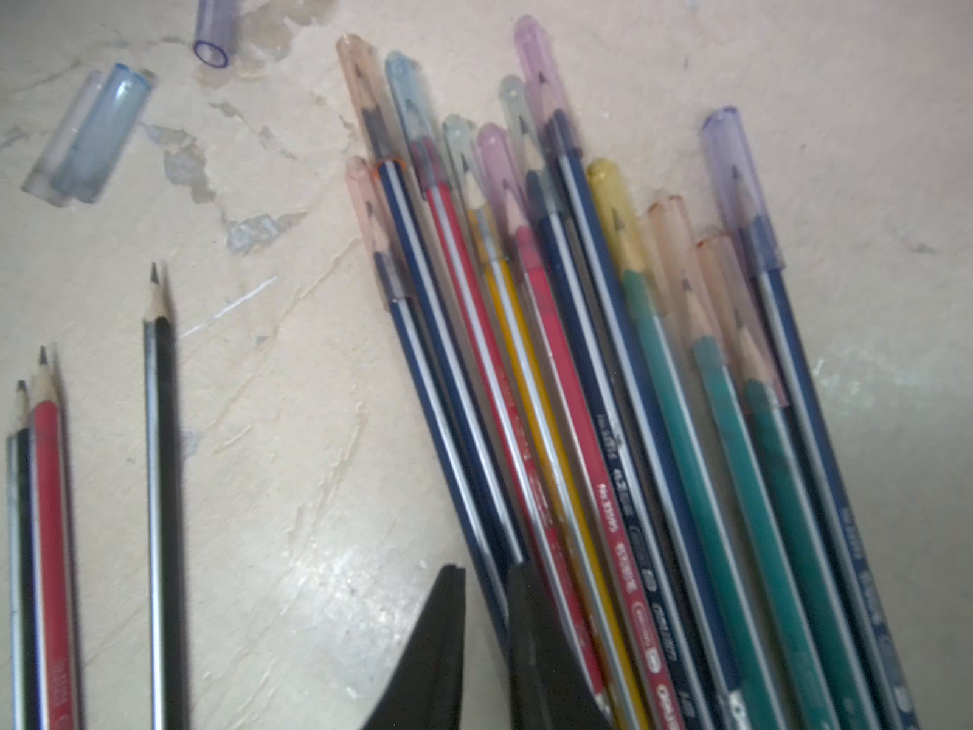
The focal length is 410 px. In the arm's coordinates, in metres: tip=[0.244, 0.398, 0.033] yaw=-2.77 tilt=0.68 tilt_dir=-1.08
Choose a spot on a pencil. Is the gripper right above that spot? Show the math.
Pencil: at (50, 508)
Going straight down, the gripper lands at: (494, 580)
Error right in the image ≈ -0.136 m
Error up in the image ≈ 0.014 m
Image right, in the arm's axes = (cos(yaw), sin(yaw)) = (cos(-2.77), sin(-2.77)) = (-0.932, -0.363)
Image up, in the arm's axes = (-sin(yaw), cos(yaw)) = (0.363, -0.932)
Move = error right * image right + error up * image up = -0.136 * (-0.932, -0.363) + 0.014 * (0.363, -0.932) = (0.132, 0.036) m
New position = tip + move = (0.244, 0.398) + (0.132, 0.036) = (0.376, 0.434) m
Length of the move = sqrt(0.132^2 + 0.036^2) = 0.137 m
Lined up (within 0.02 m)? 0.137 >= 0.02, so no
